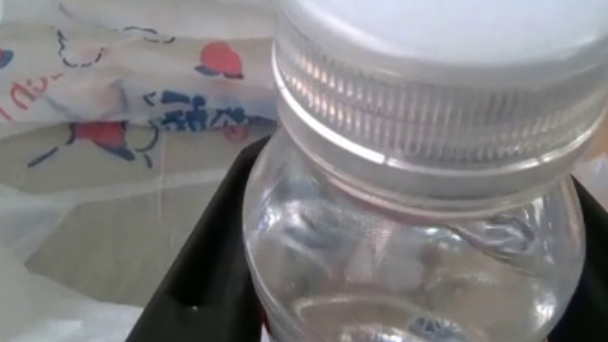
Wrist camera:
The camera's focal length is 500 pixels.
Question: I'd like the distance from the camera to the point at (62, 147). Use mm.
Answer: I'd say 289mm.

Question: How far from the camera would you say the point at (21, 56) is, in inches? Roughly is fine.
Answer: The point at (21, 56) sits about 10in away.

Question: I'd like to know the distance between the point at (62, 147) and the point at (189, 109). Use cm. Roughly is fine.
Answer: Best guess: 8cm.

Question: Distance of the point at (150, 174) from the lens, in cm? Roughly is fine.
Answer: It's 32cm away.

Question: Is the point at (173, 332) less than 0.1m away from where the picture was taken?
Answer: yes

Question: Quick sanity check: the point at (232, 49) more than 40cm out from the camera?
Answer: no

